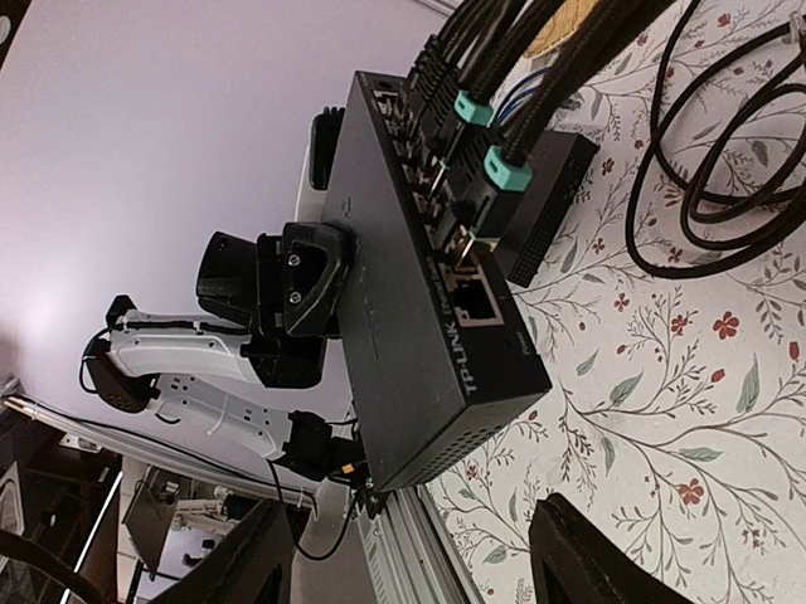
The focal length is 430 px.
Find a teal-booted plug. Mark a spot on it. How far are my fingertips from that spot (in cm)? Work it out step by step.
Where the fingertips would meet: pixel (410, 519), depth ≈ 9.3 cm
Teal-booted plug: pixel (508, 176), depth ≈ 9.1 cm
Forward = object depth - fingertip depth = 9.1 - 9.3 = -0.2 cm
Right of the fingertips ≈ 2.1 cm
Down from the fingertips ≈ -8.0 cm
Total distance = √(forward² + right² + down²) = √((-0.2)² + 2.1² + (-8.0)²) = 8.3 cm
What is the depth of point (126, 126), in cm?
60.4
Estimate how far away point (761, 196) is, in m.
0.19
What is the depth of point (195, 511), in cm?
117.5
